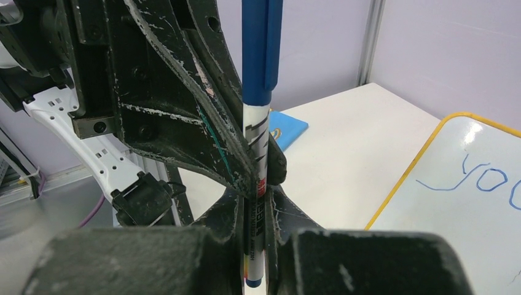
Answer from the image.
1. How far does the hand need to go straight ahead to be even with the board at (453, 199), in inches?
Roughly 3.2 inches
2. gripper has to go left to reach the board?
No
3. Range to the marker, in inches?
Roughly 3.4 inches
